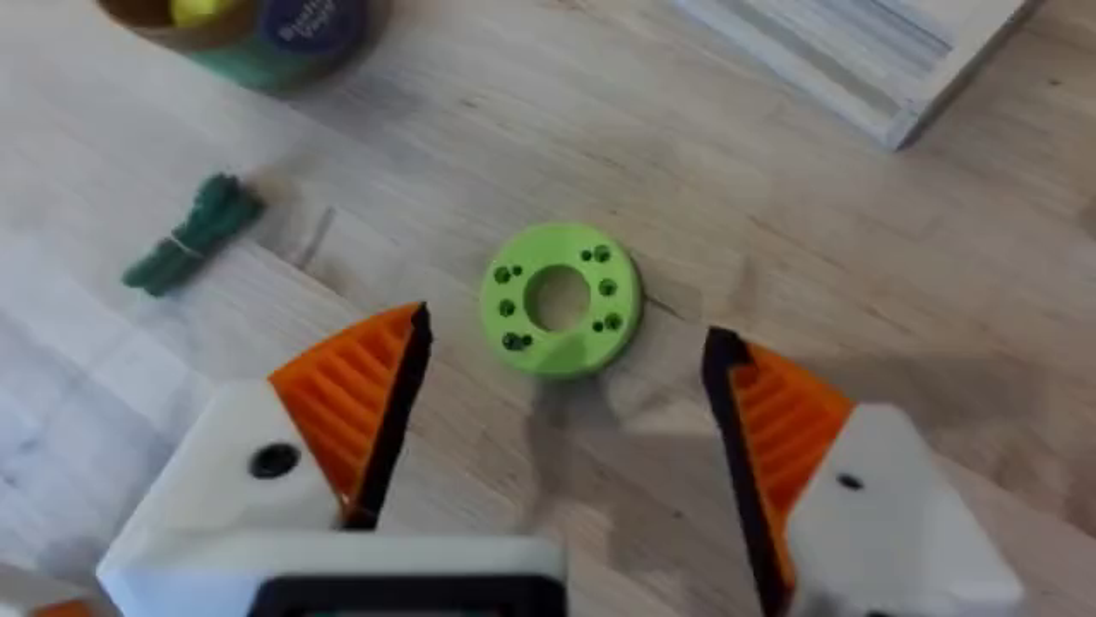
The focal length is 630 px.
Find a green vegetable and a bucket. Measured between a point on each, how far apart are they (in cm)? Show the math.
Green vegetable: at (189, 232), depth ≈ 40.6 cm
Bucket: at (257, 35), depth ≈ 35.6 cm
Offset across the image ≈ 12.7 cm
Depth offset = 40.6 - 35.6 = 5.0 cm
Distance = √(offset across the image² + depth offset²) = √(12.7² + 5.0²) = 13.6 cm
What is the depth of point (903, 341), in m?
0.32
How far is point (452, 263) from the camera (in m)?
0.38
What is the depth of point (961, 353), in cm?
31.3
